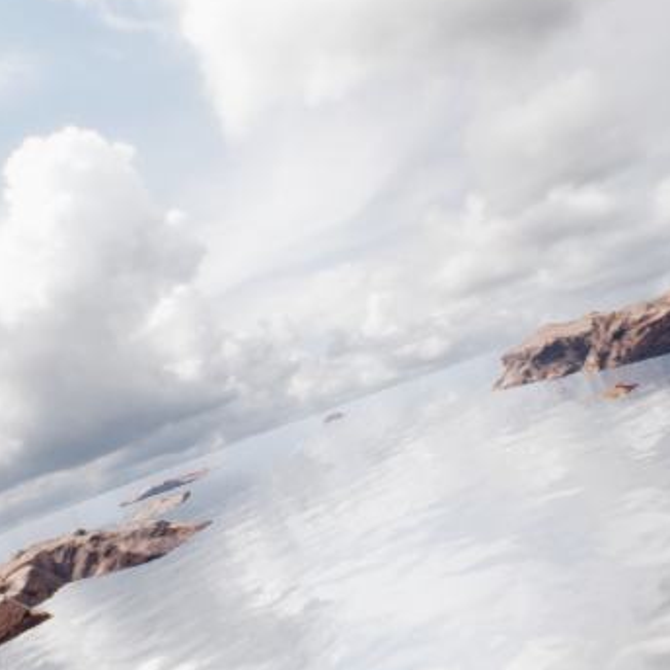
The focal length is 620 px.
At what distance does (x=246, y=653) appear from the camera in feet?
208

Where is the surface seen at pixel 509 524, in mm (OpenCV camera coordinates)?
(22002, 24807, 77148)

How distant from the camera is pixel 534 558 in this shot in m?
64.0

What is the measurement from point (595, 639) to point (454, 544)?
107ft

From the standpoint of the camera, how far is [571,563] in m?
59.5

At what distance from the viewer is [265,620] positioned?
7163 centimetres

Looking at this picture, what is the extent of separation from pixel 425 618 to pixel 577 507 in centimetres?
2808

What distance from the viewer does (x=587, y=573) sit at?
185 ft

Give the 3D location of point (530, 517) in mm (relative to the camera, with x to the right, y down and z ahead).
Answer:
(24692, 23827, 77400)

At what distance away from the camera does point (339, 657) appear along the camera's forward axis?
181ft

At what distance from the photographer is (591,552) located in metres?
60.8

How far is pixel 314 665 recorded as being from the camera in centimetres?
5518

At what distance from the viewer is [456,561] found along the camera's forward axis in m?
70.3

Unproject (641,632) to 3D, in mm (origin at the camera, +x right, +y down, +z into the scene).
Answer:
(22476, 22140, 43765)

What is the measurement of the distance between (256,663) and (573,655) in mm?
32445
